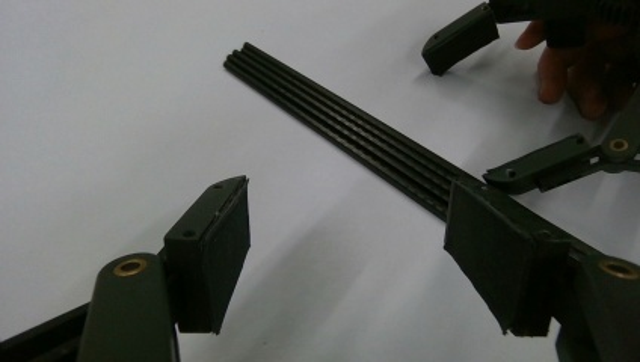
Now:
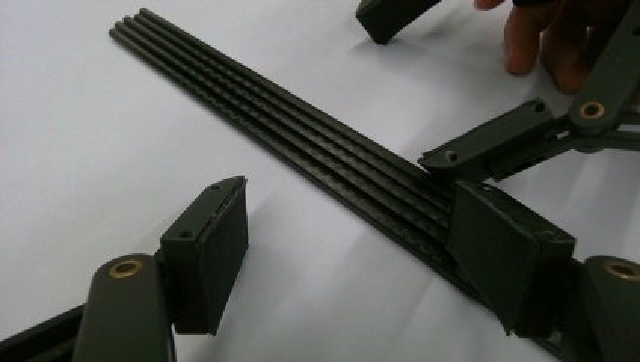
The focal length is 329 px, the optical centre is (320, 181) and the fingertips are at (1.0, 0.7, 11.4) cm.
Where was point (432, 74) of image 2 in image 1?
[479, 102]
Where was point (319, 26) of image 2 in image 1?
[386, 58]
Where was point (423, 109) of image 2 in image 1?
[475, 132]
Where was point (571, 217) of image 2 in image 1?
[597, 224]
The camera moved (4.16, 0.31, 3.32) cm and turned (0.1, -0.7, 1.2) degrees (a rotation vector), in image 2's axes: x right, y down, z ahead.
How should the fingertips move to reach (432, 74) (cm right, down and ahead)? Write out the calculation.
In image 1: (479, 102)
Lens distortion: small
Corrected for the turn = (479, 102) rotated by (-0.1, 0.7, -1.2) degrees = (482, 99)
Shift in x = 482 - 432 = 50 px
Pixels from centre = 482 - 320 = 162 px
Depth = (focal length * move right - pixels from centre * move ahead) / shift = (329 * 4.16 - 162 * 3.32) / 50 = (1368.64 - 537.84) / 50 = 830.8 / 50 = 16.6 cm
Right of the camera = (x - centre x) * depth / focal length = (432 - 320) * 16.6 / 329 = 5.7 cm
Down from the camera = (y - centre y) * depth / focal length = (74 - 181) * 16.6 / 329 = -5.4 cm
From the fingertips = (right, down, depth) - fingertips = (5.7, -5.4, 16.6) - (1.0, 0.7, 11.4) = (4.7, -6.1, 5.2) cm
If I closed now, would that point be between the fingertips? no
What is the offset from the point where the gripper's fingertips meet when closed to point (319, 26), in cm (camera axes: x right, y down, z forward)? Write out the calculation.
In image 1: (386, 58)
Lens distortion: small
Corrected for the turn = (386, 58) rotated by (-0.1, 0.7, -1.2) degrees = (388, 57)
Shift in x = 388 - 319 = 69 px
Pixels from centre = 388 - 320 = 68 px
Depth = (focal length * move right - pixels from centre * move ahead) / shift = (329 * 4.16 - 68 * 3.32) / 69 = (1368.64 - 225.76) / 69 = 1142.88 / 69 = 16.6 cm
Right of the camera = (x - centre x) * depth / focal length = (319 - 320) * 16.6 / 329 = -0.1 cm
Down from the camera = (y - centre y) * depth / focal length = (26 - 181) * 16.6 / 329 = -7.8 cm
From the fingertips = (right, down, depth) - fingertips = (-0.1, -7.8, 16.6) - (1.0, 0.7, 11.4) = (-1.1, -8.5, 5.2) cm
If I closed now, would that point be between the fingertips? no
